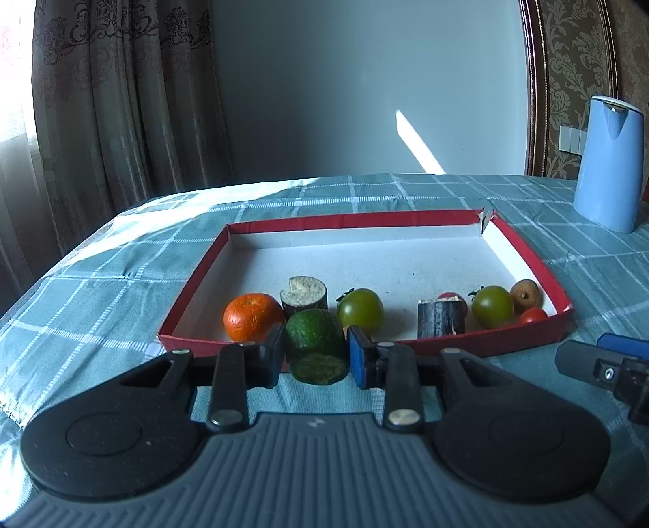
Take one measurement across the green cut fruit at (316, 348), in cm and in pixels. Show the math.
True span ≈ 3.6 cm
Opposite edges: (314, 308), (319, 384)
Span in the image = √((319 − 314)² + (384 − 308)²) = 76 px
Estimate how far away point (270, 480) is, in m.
0.04
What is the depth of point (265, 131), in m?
1.17
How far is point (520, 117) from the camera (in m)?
0.79
